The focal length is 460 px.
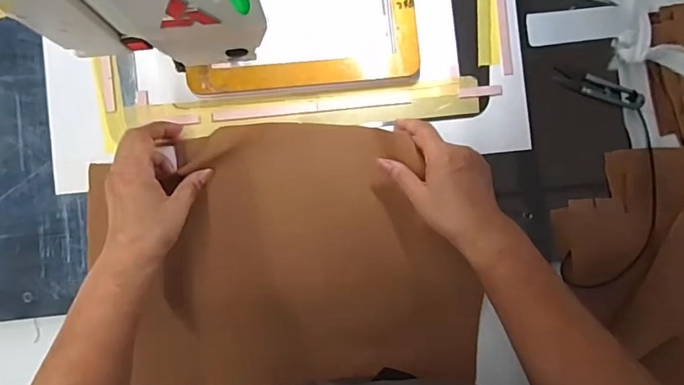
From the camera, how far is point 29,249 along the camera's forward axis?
1.529ft

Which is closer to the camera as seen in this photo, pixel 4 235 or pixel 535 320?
pixel 535 320

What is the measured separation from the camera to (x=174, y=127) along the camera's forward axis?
44.8 centimetres

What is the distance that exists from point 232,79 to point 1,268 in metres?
0.30

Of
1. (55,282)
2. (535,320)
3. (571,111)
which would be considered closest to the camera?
(535,320)

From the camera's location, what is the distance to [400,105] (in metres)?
0.49

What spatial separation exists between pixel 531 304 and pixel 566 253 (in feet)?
0.46

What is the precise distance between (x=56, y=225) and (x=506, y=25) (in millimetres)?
524

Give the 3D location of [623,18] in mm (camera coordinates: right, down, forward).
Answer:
(314, -193, 505)

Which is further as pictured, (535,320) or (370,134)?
(370,134)

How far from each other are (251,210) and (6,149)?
0.838ft

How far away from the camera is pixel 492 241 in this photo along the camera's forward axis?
15.81 inches

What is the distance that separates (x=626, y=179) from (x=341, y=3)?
0.37 meters

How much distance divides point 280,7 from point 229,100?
11.4 cm

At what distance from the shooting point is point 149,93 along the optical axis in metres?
0.48

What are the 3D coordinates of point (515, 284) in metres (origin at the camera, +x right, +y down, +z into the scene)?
(0.150, 0.079, 0.394)

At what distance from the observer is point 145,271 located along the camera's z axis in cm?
39.9

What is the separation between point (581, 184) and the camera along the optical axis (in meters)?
0.57

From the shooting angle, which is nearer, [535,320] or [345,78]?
[535,320]

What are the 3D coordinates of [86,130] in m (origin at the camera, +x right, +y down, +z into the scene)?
(-0.263, -0.064, 0.473)

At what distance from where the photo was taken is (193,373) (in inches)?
19.04

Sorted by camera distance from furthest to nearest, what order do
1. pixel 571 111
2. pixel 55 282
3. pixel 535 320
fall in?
pixel 571 111 > pixel 55 282 > pixel 535 320

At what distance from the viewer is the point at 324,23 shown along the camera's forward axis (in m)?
0.50
